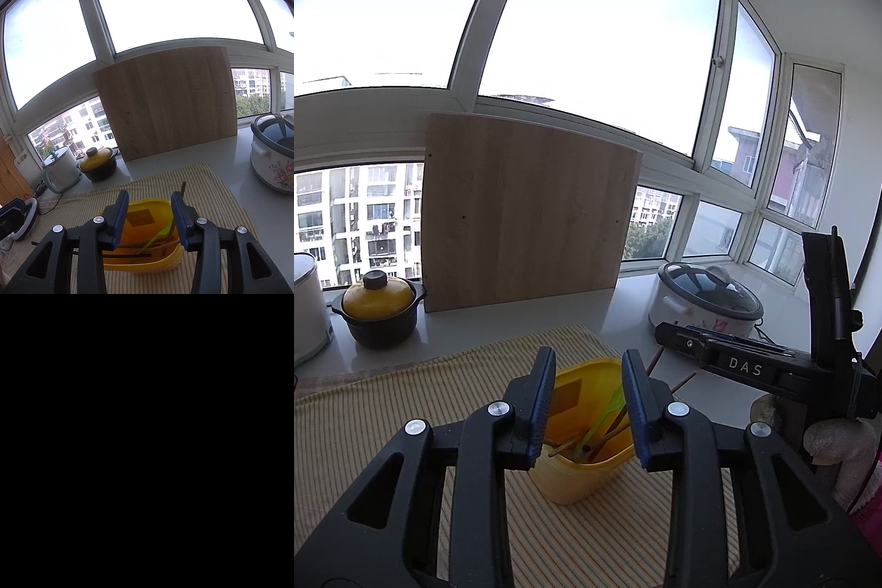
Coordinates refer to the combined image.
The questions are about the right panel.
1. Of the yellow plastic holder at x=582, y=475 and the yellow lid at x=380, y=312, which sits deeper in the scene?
yellow lid
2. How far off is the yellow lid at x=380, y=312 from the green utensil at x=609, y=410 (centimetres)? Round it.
39
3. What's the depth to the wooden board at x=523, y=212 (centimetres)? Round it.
58
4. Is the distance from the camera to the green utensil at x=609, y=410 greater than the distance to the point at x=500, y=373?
no
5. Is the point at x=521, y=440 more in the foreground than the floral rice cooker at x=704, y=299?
yes
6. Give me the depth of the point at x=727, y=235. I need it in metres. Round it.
1.48
